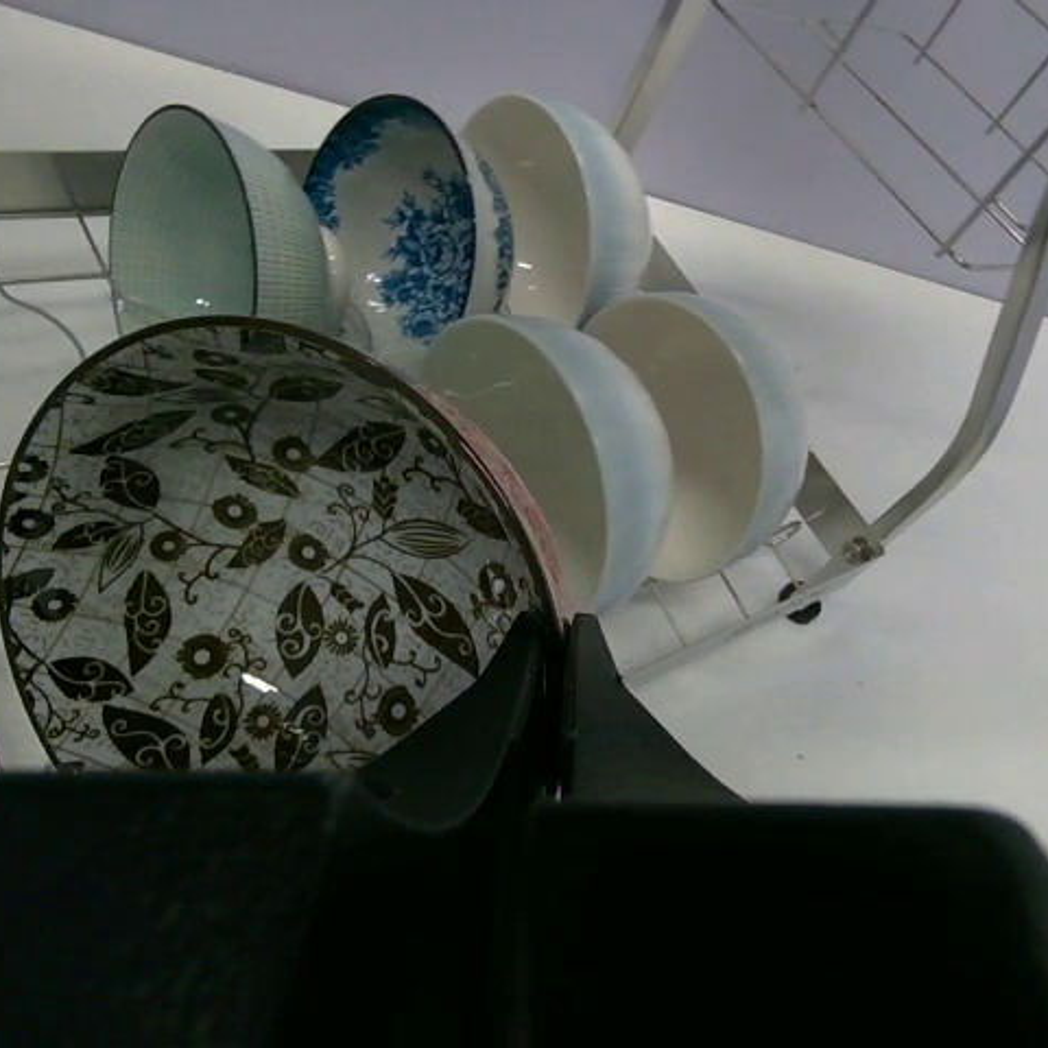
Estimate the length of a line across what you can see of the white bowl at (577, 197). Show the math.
Physical size ≈ 9.1 cm
Edges: (536, 98), (593, 311)
Size in the image = √((593 - 536)² + (311 - 98)²) = 220 px
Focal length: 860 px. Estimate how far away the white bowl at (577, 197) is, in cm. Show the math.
Depth = focal length × physical size / size in the image = 860 × 9.1 / 220 = 35.6 cm
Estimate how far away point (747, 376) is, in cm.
30.7
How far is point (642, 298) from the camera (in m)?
0.331
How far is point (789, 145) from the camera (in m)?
0.605
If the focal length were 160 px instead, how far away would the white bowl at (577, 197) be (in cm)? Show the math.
Depth = focal length × physical size / size in the image = 160 × 9.1 / 220 = 6.6 cm
